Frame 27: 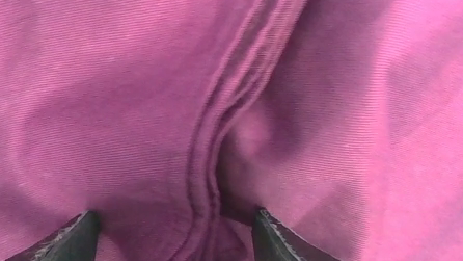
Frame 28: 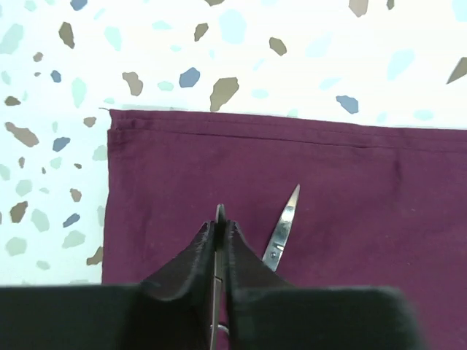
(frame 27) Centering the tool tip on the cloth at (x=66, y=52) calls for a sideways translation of 3 centimeters to the left.
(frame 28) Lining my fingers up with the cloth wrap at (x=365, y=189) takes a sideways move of 9 centimeters to the right.
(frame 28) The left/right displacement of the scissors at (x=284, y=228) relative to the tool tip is 4 centimeters to the right.
